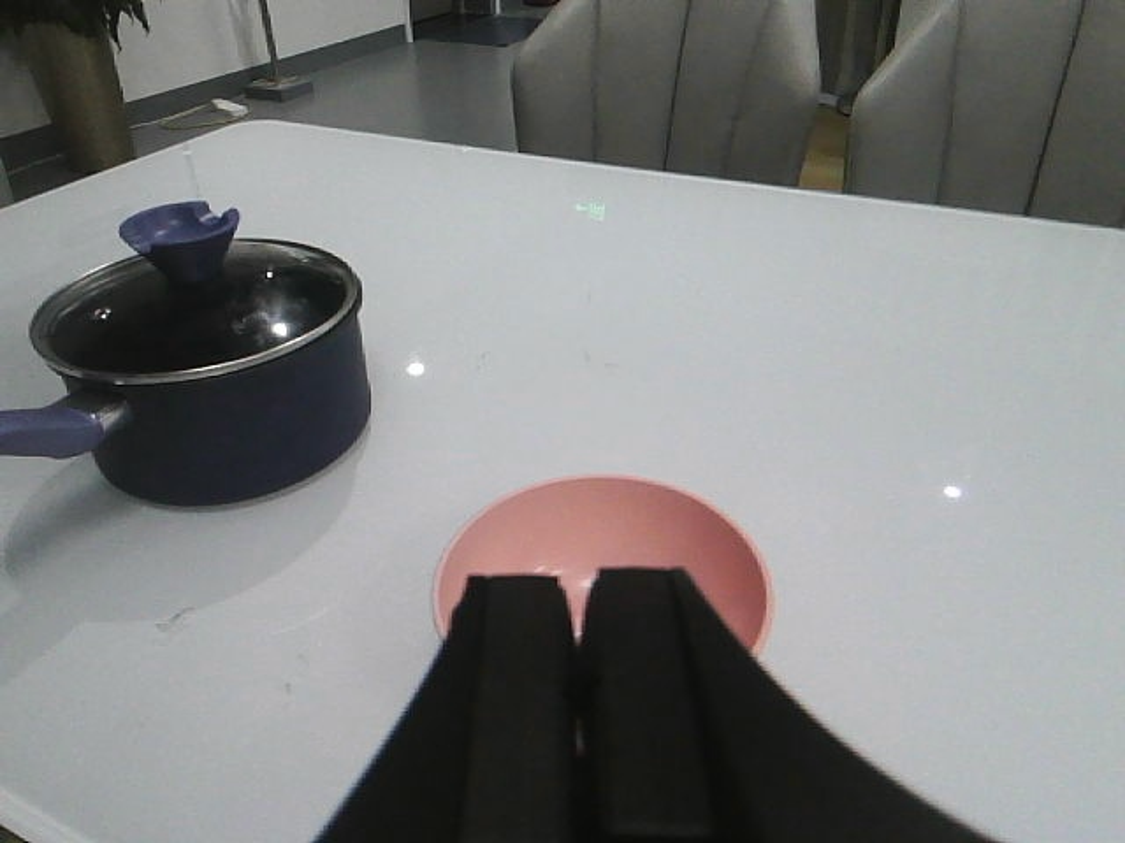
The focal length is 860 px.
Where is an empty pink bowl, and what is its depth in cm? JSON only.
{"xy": [607, 547], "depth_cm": 40.4}
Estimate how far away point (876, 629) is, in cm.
39.6
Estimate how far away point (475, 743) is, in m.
0.081
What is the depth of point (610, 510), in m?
0.401
